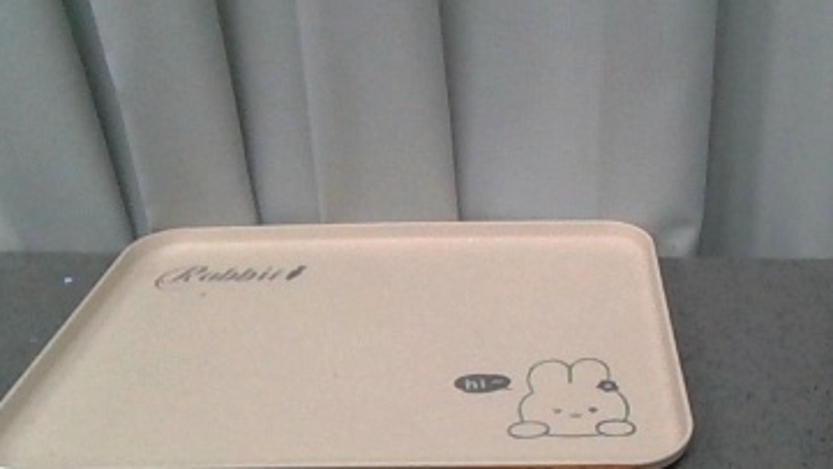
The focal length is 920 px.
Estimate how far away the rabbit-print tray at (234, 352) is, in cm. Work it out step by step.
Physical span ≈ 37.5 cm
Opposite edges: (35, 358), (672, 341)
Apparent span = √((672 − 35)² + (358 − 341)²) = 637 px
Depth = focal length × physical span ÷ apparent span = 920 × 37.5 ÷ 637 = 54.2 cm
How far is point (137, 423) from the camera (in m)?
0.500
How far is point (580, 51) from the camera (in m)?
0.600
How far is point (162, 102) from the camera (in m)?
0.604
